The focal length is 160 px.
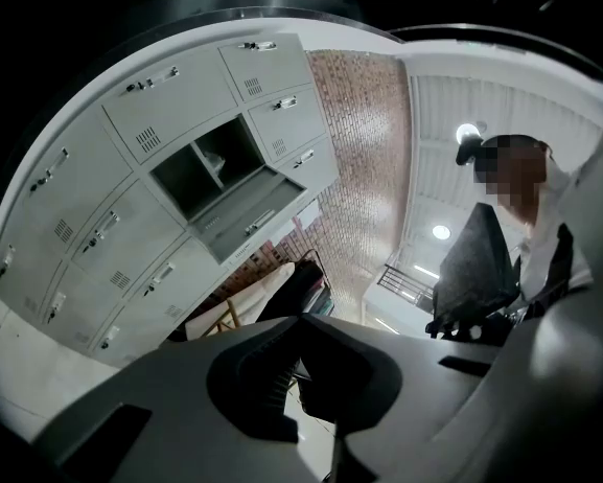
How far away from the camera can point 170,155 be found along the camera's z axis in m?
0.422

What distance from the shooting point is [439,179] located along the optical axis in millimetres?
3122

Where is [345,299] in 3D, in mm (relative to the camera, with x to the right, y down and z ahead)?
(1038, 1370, 3535)

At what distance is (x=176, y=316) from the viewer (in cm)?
62.8

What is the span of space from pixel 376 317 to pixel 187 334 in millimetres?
5341

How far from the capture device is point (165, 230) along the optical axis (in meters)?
0.495

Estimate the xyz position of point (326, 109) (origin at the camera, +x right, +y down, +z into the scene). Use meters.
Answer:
(0.239, -1.234, 1.209)

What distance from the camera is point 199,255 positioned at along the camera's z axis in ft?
2.057

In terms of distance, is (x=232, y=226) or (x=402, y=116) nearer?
(x=232, y=226)

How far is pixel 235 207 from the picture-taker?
576mm

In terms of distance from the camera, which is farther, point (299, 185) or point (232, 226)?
point (299, 185)

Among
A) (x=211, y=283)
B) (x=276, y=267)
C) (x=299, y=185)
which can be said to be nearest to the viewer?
(x=299, y=185)

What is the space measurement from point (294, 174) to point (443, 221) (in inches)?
195.28

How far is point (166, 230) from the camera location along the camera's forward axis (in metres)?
0.497

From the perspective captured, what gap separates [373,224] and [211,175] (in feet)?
9.650

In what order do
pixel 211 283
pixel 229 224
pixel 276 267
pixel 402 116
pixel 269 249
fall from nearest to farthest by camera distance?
pixel 229 224 < pixel 211 283 < pixel 269 249 < pixel 276 267 < pixel 402 116

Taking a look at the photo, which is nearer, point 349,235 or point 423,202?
point 349,235

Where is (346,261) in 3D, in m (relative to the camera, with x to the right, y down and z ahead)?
(0.793, 0.360, 2.718)

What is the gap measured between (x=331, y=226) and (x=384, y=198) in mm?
1622

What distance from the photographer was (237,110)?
0.496m

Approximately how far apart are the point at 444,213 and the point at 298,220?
4.484 m

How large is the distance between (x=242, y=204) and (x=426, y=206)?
199.57 inches

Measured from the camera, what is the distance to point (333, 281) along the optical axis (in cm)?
268.9
